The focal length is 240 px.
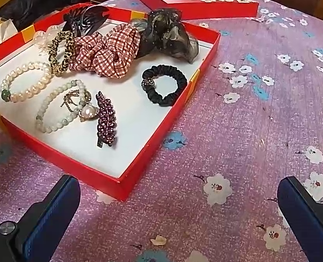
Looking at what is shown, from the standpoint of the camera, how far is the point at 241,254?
139mm

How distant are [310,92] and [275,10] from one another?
0.392m

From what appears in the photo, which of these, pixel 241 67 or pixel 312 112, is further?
pixel 241 67

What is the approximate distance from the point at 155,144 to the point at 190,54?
0.455 feet

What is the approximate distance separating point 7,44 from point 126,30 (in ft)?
0.618

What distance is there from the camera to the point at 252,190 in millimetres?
173

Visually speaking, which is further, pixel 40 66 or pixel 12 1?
pixel 12 1

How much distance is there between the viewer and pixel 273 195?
0.169 m

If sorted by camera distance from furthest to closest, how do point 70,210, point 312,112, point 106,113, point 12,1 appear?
point 12,1, point 312,112, point 106,113, point 70,210

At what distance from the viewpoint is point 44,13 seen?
907 millimetres

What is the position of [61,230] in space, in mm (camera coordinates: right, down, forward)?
(-42, 42, 87)

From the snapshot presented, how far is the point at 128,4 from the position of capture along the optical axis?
47.0 centimetres

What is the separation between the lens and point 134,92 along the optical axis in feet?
0.798

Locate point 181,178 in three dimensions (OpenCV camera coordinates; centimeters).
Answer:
(1.5, 3.7, 18.2)

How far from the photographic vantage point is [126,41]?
9.40 inches

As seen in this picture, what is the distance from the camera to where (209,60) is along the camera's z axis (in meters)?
0.289

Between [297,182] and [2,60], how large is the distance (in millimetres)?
361

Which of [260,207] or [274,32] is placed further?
[274,32]

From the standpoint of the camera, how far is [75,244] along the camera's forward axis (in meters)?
0.141

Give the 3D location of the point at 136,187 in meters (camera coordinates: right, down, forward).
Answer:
(-0.019, 0.043, 0.174)

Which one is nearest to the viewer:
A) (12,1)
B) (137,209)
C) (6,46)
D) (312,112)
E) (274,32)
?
(137,209)

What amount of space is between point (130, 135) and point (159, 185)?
0.052 metres

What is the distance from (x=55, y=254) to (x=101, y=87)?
0.172m
